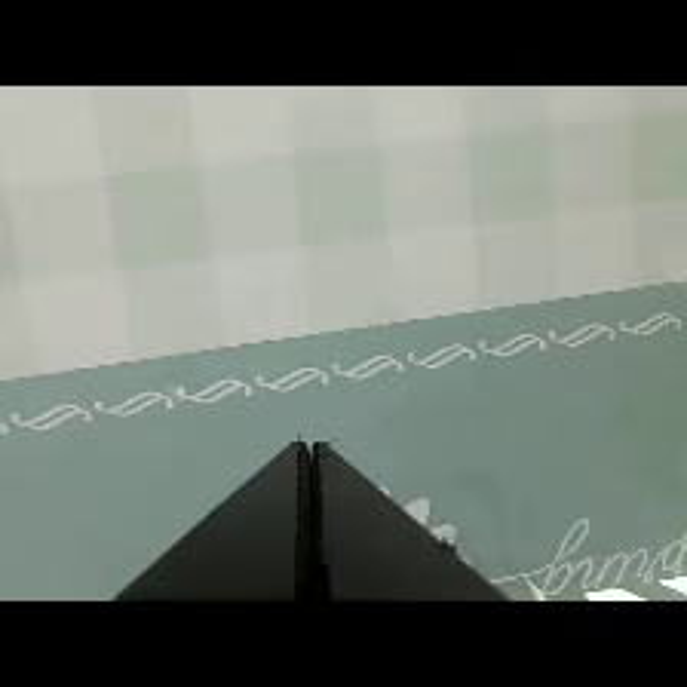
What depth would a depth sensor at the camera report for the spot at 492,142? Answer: 33.0 cm
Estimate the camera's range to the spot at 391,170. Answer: 32.4 cm
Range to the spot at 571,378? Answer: 35.4 cm
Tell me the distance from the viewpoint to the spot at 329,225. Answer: 32.4 cm
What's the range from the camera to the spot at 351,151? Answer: 32.0 cm
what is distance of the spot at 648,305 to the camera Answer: 35.6 cm
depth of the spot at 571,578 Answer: 36.7 cm
